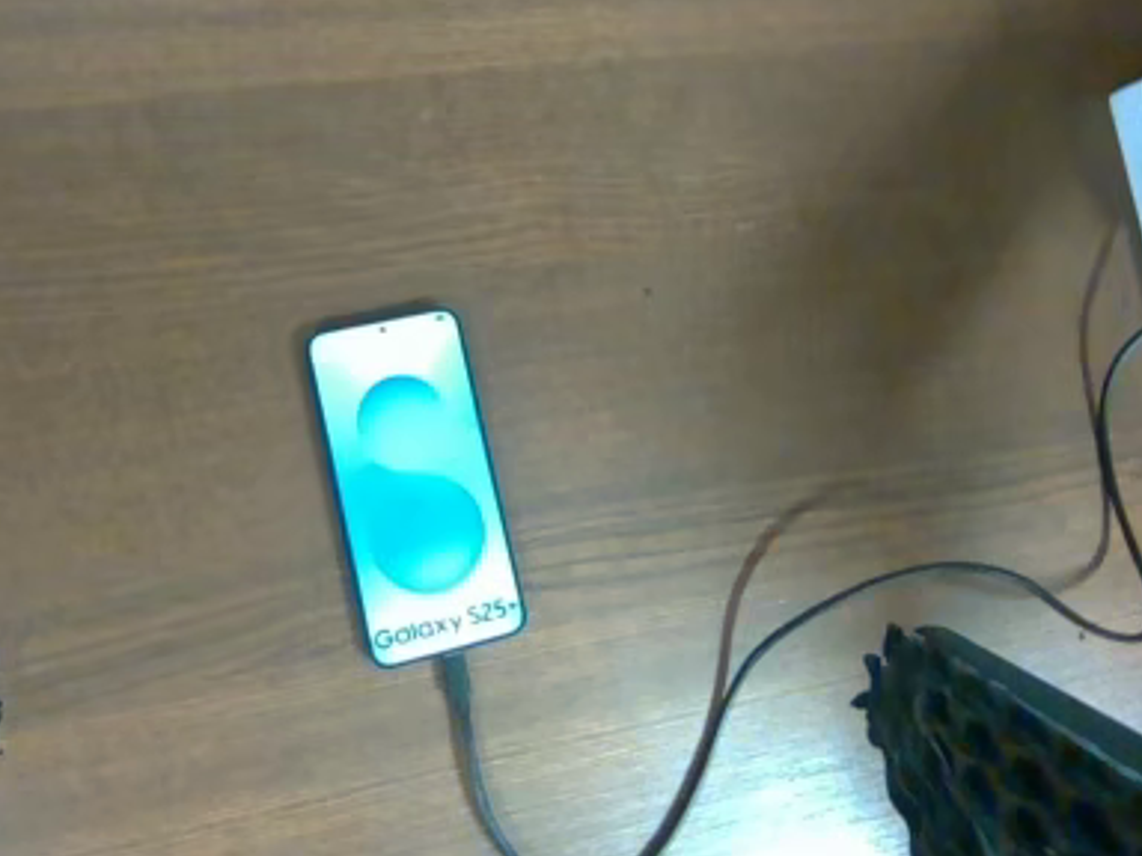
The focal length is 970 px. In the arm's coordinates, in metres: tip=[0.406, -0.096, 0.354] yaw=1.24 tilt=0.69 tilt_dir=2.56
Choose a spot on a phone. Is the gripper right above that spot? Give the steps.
Phone: pixel (402, 432)
Where the gripper would land: (284, 562)
Offset right in the picture ≈ 0.052 m
Offset up in the picture ≈ 0.061 m
Picture right, in the arm's axes = (cos(yaw), sin(yaw)) = (cos(1.24), sin(1.24)) = (0.325, 0.946)
Picture up, in the arm's axes = (-sin(yaw), cos(yaw)) = (-0.946, 0.325)
Move = offset right × picture right + offset up × picture up = 0.052 × (0.325, 0.946) + 0.061 × (-0.946, 0.325) = (-0.041, 0.069) m
Target = tip + move = (0.406, -0.096) + (-0.041, 0.069) = (0.365, -0.027) m
Distance to move = √((-0.041)² + 0.069²) = 0.080 m
Lined up (within 0.02 m)? 0.080 ≥ 0.02, so no
